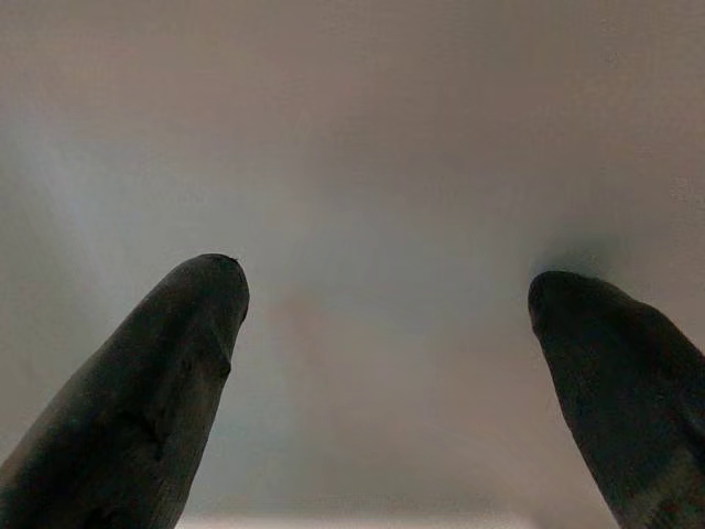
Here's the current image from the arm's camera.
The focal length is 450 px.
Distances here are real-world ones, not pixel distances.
- distance between the point at <608, 285> and the point at <511, 174>: 3 cm
- camera depth of the point at <608, 285>: 9 cm
- the point at <566, 208> ↔ the point at <394, 252> distance: 4 cm
- distance the point at <299, 186> to the point at <509, 183>: 5 cm
